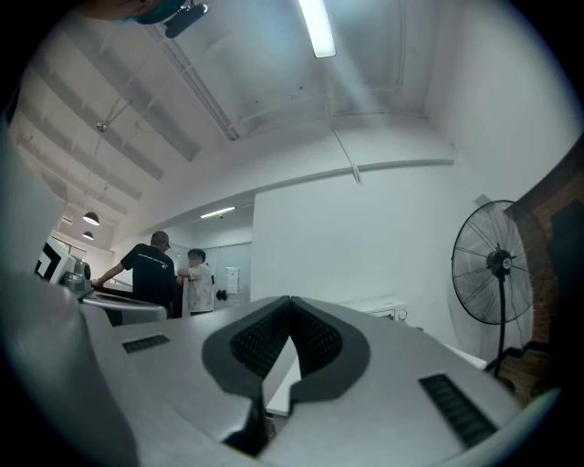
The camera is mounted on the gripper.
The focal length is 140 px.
Hey, which is nearer the camera, the point at (x=313, y=142) or the point at (x=403, y=245)? Answer in JSON. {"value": "point at (x=403, y=245)"}
Need depth of the point at (x=398, y=146) from the camera. (in inches) Answer in JSON. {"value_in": 42.4}
How far does the point at (x=374, y=121) lie from the point of view of this shot, in inches? Answer in JSON. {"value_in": 50.2}
Checking: how far is the point at (x=273, y=275) from my camera right now, in inches? Answer in JSON. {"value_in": 41.3}
Find the depth of the point at (x=349, y=196). (in inches) Answer in JSON. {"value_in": 43.3}
